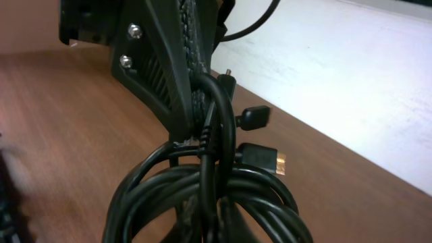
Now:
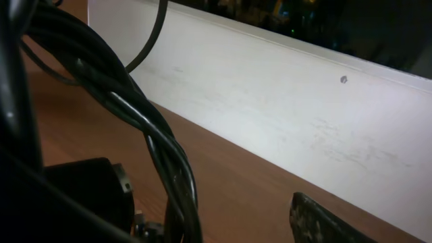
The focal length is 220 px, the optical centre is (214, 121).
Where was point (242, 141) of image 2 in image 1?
[313, 120]
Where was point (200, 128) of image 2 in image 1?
[267, 103]
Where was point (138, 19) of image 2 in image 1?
out of view
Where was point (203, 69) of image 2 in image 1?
[277, 41]
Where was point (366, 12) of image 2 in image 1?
out of view
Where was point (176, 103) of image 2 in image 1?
[245, 76]
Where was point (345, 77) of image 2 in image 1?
out of view
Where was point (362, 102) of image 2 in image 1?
out of view
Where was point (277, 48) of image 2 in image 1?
[372, 15]
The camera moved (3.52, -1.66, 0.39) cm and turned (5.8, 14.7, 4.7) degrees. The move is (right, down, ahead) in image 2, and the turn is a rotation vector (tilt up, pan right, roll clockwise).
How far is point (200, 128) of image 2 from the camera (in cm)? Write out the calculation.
Same point in image 1: (267, 103)
Lens distortion: small
Without the rotation = (267, 103) rotated by (-5.8, -14.7, -4.7) degrees = (209, 124)
Shift in x = 209 - 200 = 9 px, too small to triangulate
Estimated depth ≈ 83.1 cm
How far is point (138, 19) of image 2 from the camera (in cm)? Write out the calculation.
Same point in image 1: out of view, so can't triangulate
Estimated depth ≈ 85.0 cm
